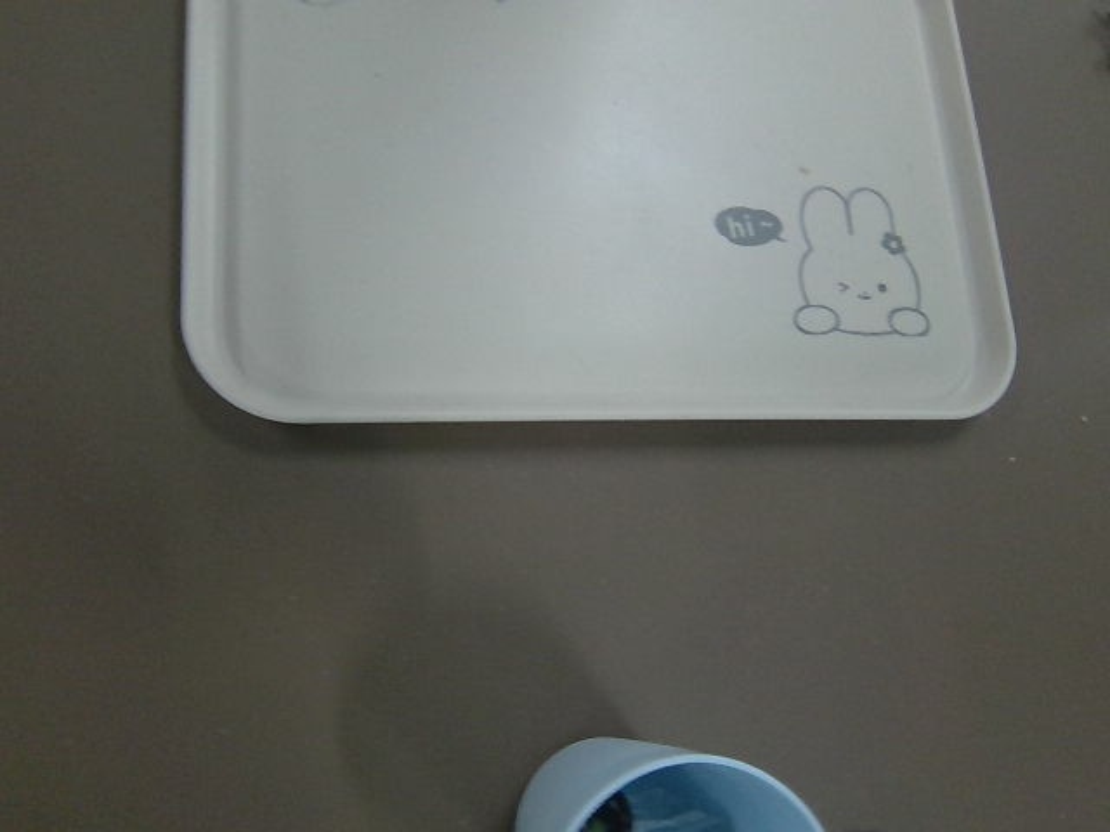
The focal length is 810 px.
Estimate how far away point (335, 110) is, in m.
0.289
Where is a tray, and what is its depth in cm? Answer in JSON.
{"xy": [469, 208], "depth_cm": 29.2}
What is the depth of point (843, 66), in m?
0.342
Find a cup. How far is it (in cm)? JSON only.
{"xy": [607, 784], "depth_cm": 19.1}
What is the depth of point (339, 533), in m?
0.260
